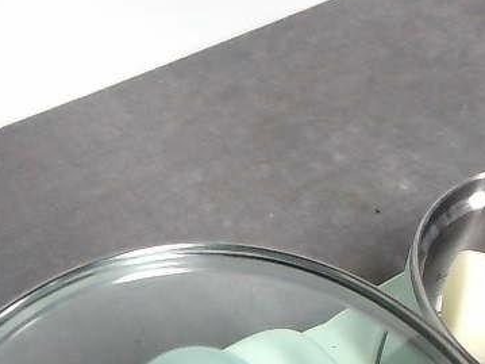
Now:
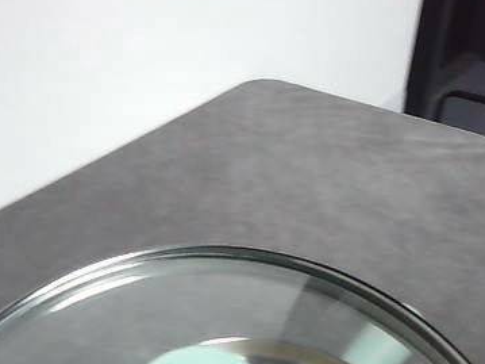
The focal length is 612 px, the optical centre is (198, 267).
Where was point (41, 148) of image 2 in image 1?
out of view
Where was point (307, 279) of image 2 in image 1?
moved
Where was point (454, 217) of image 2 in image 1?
out of view
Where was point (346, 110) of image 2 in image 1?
out of view
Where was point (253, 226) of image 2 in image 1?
out of view
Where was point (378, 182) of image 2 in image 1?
out of view
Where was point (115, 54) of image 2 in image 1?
out of view
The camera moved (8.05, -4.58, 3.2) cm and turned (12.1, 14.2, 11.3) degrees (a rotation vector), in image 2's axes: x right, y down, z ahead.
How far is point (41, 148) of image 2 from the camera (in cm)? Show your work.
In image 1: out of view, so can't triangulate
Depth by eye ≈ 70.3 cm
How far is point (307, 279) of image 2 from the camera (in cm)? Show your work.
In image 1: it moved, so can't triangulate
Depth by eye ≈ 19.0 cm
